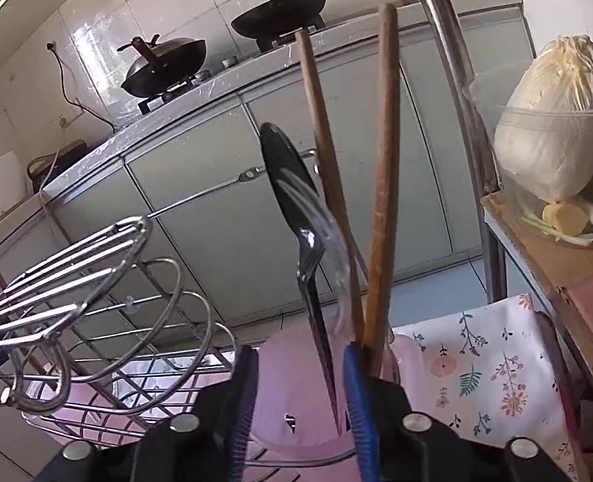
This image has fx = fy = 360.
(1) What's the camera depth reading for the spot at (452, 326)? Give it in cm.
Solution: 29.0
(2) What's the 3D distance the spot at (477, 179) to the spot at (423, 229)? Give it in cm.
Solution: 58.3
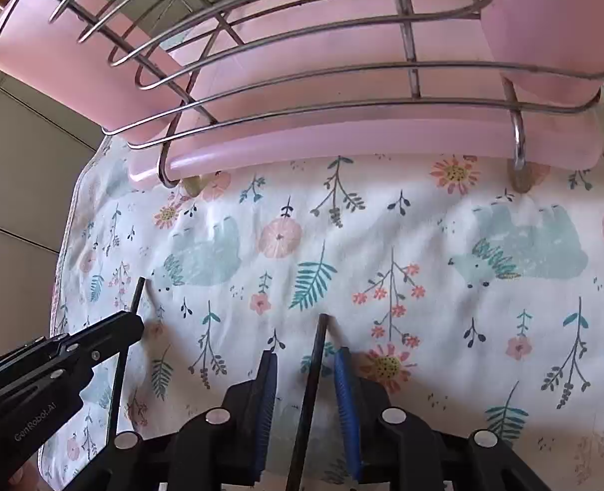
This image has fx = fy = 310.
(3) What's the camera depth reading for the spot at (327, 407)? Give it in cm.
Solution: 11.5
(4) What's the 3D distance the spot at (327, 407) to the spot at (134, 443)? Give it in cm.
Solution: 8.0
